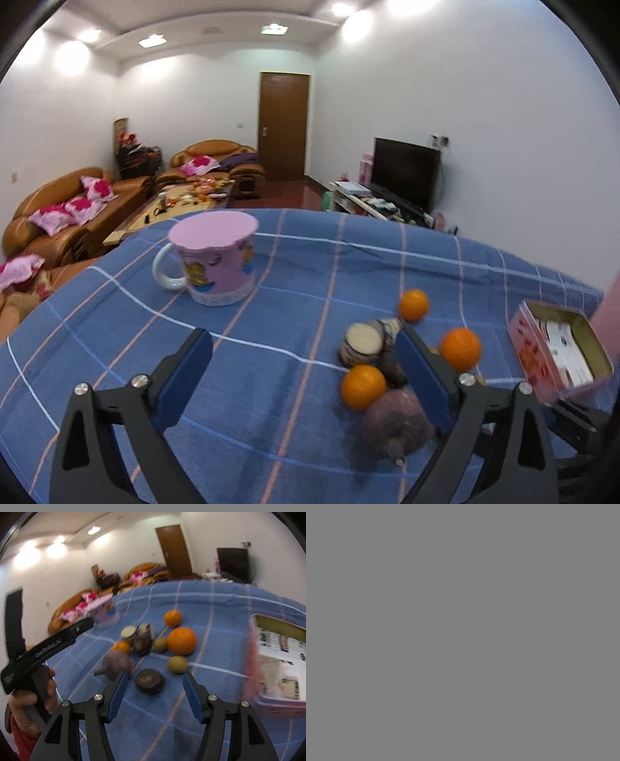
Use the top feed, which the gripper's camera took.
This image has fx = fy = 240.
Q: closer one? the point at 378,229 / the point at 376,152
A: The point at 378,229.
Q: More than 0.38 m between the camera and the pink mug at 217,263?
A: No.
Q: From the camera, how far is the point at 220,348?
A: 0.204 m.
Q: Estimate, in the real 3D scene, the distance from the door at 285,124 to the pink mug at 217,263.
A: 4.334 m.
